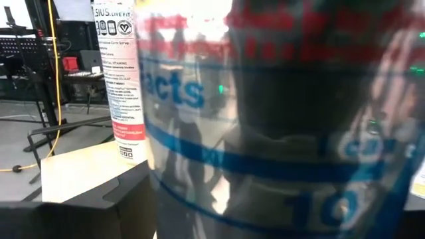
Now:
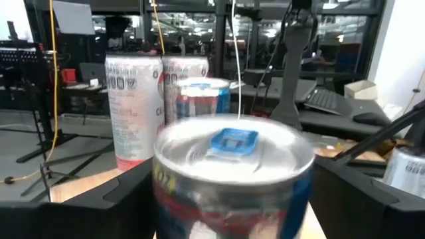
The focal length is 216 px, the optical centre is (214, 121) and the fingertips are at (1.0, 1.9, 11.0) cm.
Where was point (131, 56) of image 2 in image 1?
out of view
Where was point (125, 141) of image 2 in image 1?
[121, 100]
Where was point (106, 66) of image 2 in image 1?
[94, 8]
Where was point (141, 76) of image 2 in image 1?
[136, 16]
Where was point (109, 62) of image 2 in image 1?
[97, 3]
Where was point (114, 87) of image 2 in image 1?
[105, 34]
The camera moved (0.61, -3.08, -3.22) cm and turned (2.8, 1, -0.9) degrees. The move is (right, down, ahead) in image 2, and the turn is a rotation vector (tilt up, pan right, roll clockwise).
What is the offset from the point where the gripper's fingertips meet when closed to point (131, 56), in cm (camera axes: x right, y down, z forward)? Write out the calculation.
Match in image 1: out of view, so can't triangulate
Depth by eye ≈ 20.0 cm
Right of the camera = (x - centre x) * depth / focal length = (131 - 214) * 20.0 / 216 = -7.7 cm
Down from the camera = (y - centre y) * depth / focal length = (56 - 121) * 20.0 / 216 = -6.0 cm
Offset = (right, down, depth) - fingertips = (-7.7, -6.0, 20.0) - (1.0, 1.9, 11.0) = (-8.7, -7.9, 9.0) cm
Would closing now pinch that exact spot? no
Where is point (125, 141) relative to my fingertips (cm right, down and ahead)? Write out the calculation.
Match in image 1: (121, 100)
Lens distortion: small
Corrected for the turn = (121, 100) rotated by (-2.8, -1, 0.9) degrees = (117, 109)
Disparity in y = 109 - 141 = -32 px
Pixels from centre = 109 - 121 = -12 px
Depth = (focal length * move down - pixels from centre * move ahead) / disparity = (216 * (-3.08) - (-12) * (-3.22)) / (-32) = (-665.28 - 38.64) / (-32) = -703.92 / (-32) = 22.0 cm
Right of the camera = (x - centre x) * depth / focal length = (125 - 214) * 22.0 / 216 = -9.1 cm
Down from the camera = (y - centre y) * depth / focal length = (141 - 121) * 22.0 / 216 = 2.0 cm
Offset = (right, down, depth) - fingertips = (-9.1, 2.0, 22.0) - (1.0, 1.9, 11.0) = (-10.1, 0.1, 11.0) cm
Would closing now pinch that exact spot? no
